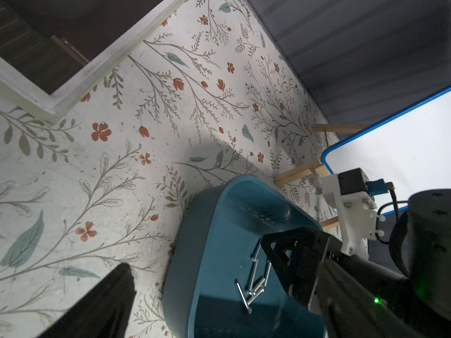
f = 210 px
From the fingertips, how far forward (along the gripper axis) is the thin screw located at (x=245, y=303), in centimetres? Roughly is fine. About 9 cm
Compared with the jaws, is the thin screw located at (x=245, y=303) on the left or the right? Right
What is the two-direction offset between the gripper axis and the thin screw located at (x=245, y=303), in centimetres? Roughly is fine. 3 cm right; 18 cm down
